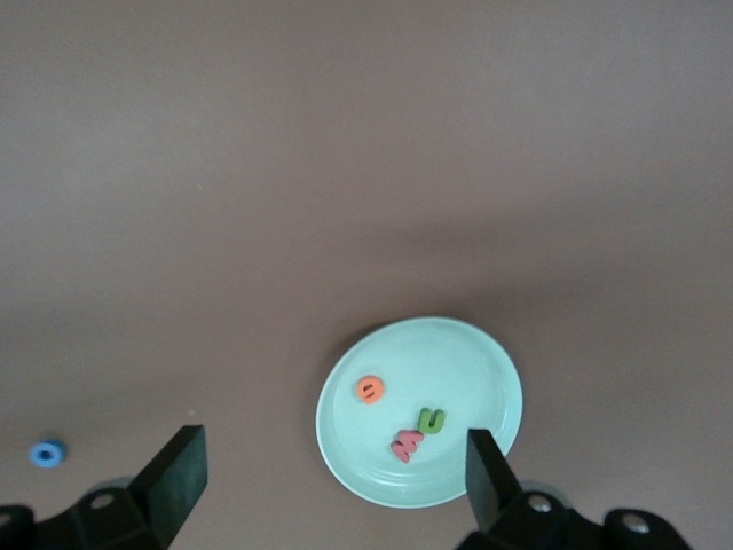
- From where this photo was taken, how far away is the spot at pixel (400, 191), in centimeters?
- 39 centimeters
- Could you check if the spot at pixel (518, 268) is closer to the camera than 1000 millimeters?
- Yes
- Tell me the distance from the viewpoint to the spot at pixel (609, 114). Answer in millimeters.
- 402 millimeters
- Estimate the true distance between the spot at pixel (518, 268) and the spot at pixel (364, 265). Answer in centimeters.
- 15 centimeters
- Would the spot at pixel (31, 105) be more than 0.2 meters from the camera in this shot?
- Yes
